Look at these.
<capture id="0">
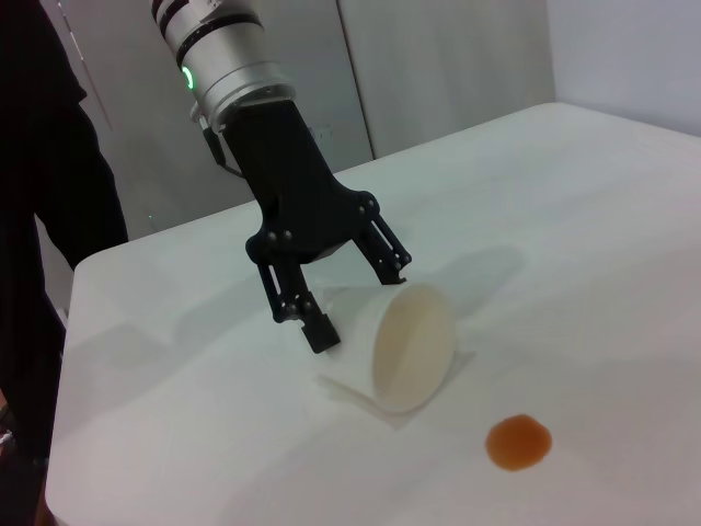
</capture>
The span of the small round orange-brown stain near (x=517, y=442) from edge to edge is 3.4 cm.
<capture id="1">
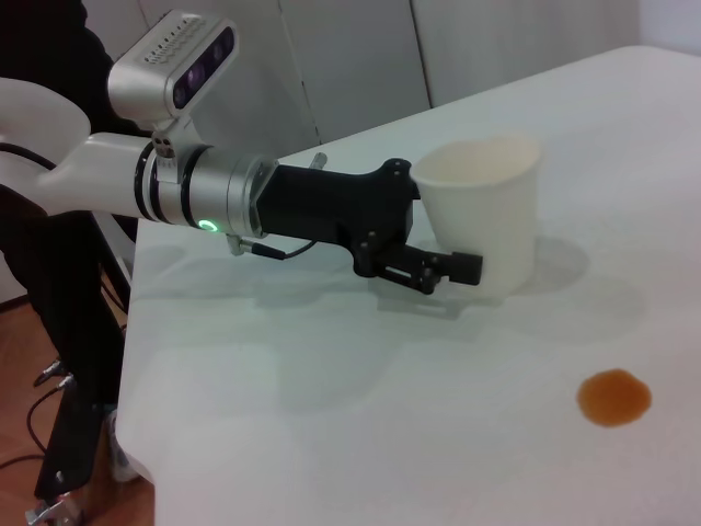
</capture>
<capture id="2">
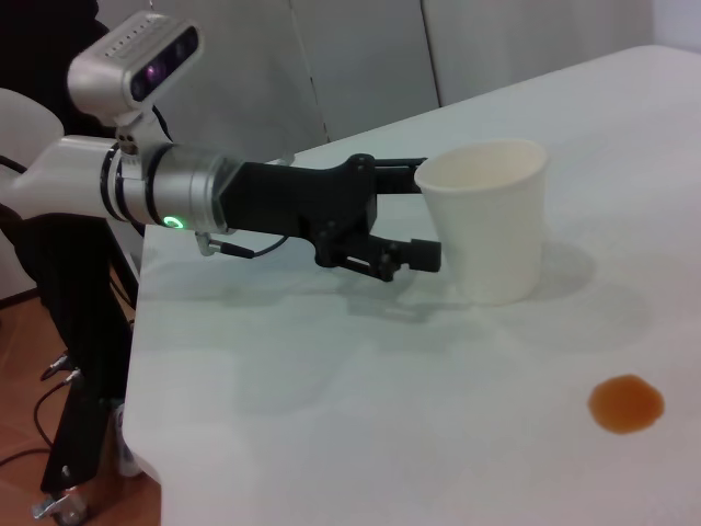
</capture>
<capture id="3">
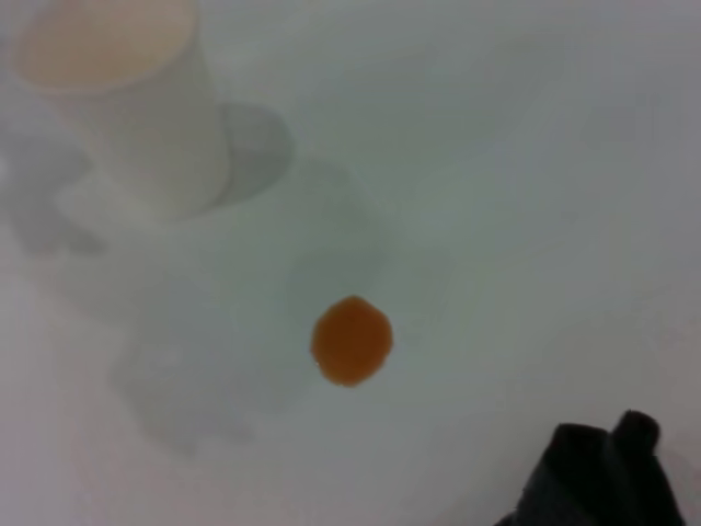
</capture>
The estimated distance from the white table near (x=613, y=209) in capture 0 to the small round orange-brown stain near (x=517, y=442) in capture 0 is 27.8 cm.
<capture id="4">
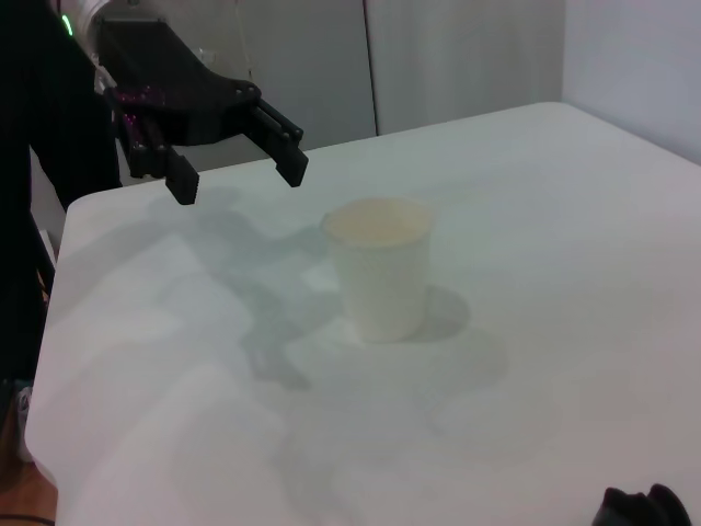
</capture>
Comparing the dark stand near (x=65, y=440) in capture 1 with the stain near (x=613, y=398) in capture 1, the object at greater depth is the dark stand.
